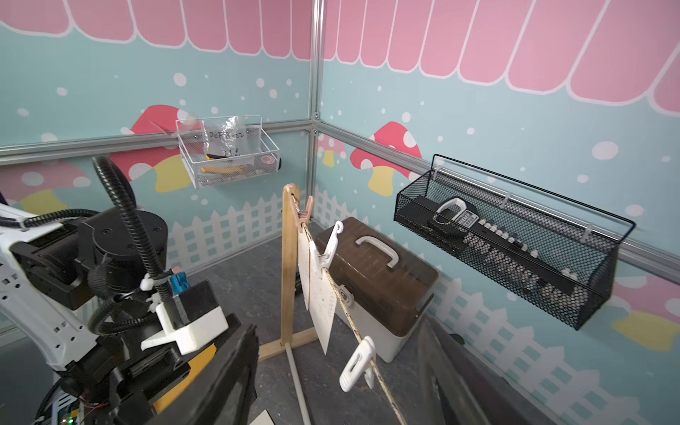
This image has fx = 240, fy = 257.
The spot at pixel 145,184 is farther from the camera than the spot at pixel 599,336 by 17.9 cm.
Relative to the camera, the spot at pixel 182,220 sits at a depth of 78.5 cm.
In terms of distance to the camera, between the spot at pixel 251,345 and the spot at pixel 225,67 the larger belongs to the spot at pixel 225,67.
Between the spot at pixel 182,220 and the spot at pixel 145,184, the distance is 15.5 cm.
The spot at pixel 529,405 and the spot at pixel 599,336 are 24.5 cm apart.
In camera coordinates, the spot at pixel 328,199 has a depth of 105.6 cm.
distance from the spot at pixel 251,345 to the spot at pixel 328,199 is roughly 97.1 cm
